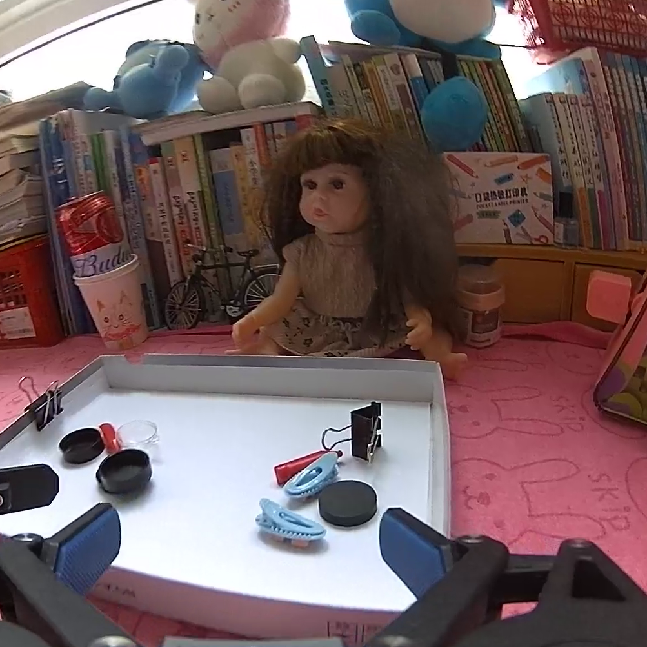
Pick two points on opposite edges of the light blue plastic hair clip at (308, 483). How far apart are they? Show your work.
Actual size ≈ 3.7 cm
Edges: (290, 498), (338, 460)
Apparent size = √((338 - 290)² + (498 - 460)²) = 61 px
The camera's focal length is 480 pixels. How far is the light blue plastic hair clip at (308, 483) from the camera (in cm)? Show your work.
Distance from the camera = focal length · actual size / apparent size = 480 · 3.7 / 61 = 29.1 cm
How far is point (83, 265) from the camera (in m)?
0.49
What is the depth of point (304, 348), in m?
0.45
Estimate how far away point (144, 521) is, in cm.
27.6
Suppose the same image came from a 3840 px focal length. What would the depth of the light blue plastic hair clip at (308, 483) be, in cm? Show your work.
Distance from the camera = focal length · actual size / apparent size = 3840 · 3.7 / 61 = 232.9 cm
